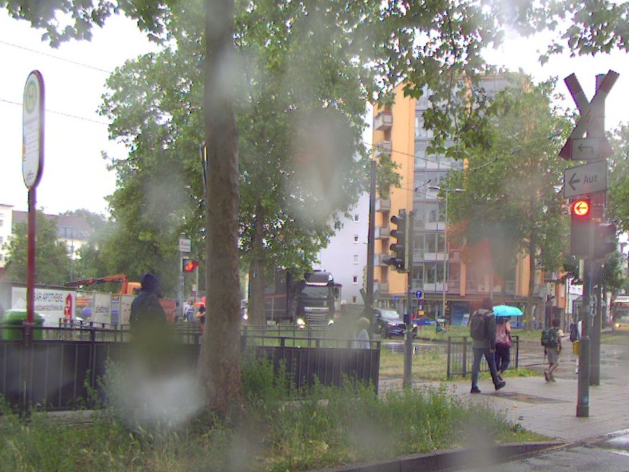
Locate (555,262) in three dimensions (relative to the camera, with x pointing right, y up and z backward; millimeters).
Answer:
(3653, -399, -10808)

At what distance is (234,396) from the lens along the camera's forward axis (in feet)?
22.8

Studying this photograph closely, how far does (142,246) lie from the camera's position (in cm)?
5580

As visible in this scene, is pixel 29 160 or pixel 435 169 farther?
pixel 435 169

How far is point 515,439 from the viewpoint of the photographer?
25.8ft

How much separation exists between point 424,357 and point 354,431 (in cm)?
1397

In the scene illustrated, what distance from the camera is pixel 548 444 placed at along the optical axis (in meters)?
7.91

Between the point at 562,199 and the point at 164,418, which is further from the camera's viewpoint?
the point at 562,199

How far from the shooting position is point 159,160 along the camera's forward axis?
2745 cm

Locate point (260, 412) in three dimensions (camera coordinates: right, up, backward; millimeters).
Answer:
(-539, -1680, -6941)

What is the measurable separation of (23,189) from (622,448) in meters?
6.96

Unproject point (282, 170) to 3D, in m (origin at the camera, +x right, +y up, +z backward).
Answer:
(-1.42, 2.68, -31.54)

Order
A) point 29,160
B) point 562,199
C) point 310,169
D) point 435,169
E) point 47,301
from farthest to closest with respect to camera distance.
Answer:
point 435,169 > point 310,169 > point 47,301 > point 562,199 > point 29,160

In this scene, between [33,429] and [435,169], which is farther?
[435,169]

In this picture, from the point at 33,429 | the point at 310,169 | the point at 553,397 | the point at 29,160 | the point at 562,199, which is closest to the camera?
the point at 33,429

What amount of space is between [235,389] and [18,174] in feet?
10.4

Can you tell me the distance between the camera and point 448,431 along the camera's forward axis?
7885 millimetres

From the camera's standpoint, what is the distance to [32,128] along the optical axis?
24.1ft

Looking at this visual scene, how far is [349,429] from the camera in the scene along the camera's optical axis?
7508 millimetres

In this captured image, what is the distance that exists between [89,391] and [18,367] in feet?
5.08

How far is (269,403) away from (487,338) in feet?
24.8

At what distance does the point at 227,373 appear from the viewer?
6.88 metres

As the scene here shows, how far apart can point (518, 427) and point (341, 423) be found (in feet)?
8.19
